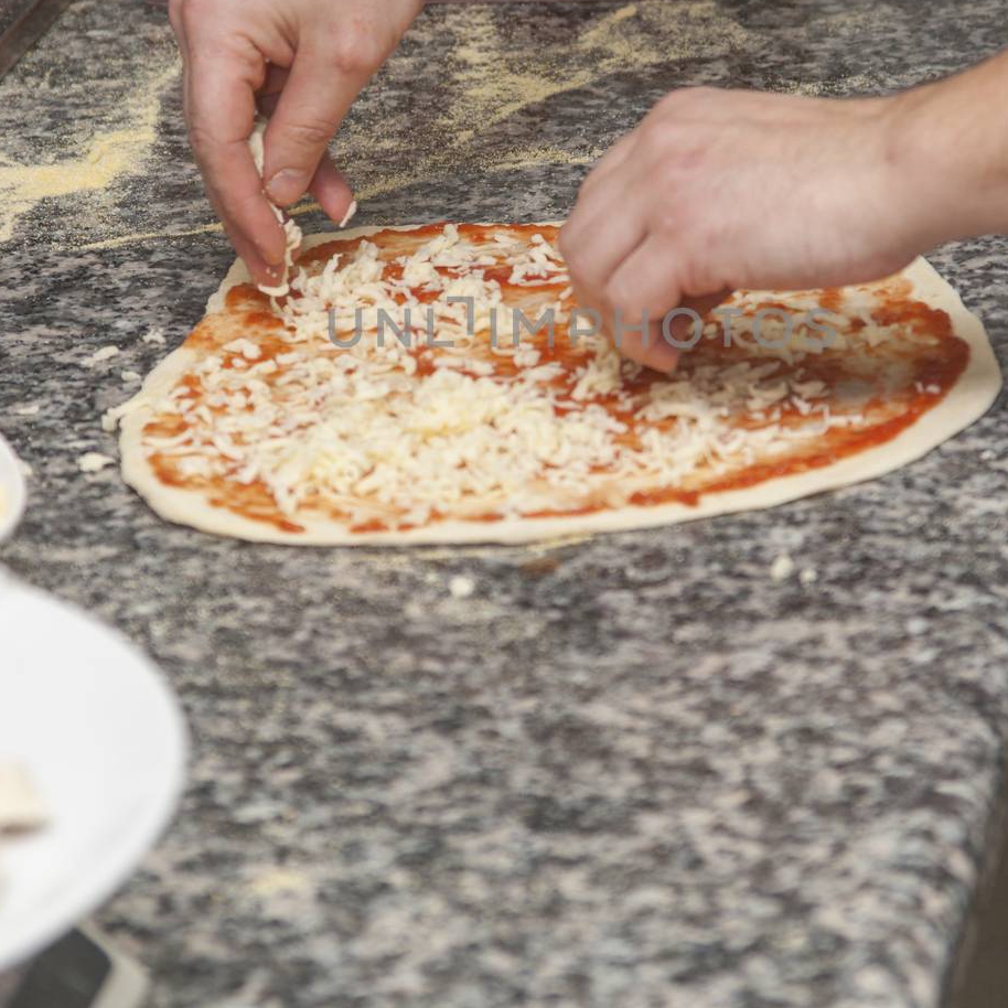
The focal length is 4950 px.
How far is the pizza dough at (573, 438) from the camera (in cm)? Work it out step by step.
Edge pixels: (130, 399), (1000, 393)
Physical size: about 33.6 cm
Apparent size = sqrt((1000 - 130)^2 + (399 - 393)^2) = 870 px
Depth = focal length * physical size / apparent size = 4950 * 33.6 / 870 = 191.2 cm
